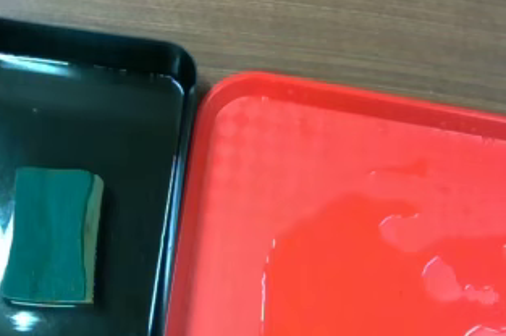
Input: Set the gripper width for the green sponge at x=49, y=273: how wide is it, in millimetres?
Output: roughly 54 millimetres
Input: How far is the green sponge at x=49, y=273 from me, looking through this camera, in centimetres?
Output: That's 34.9 centimetres.
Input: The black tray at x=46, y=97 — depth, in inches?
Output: The camera is 15.7 inches from the black tray at x=46, y=97.
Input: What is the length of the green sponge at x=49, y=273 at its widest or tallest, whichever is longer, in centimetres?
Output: Approximately 9.2 centimetres.
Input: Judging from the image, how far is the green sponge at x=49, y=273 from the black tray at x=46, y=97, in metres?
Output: Straight line: 0.139 metres.
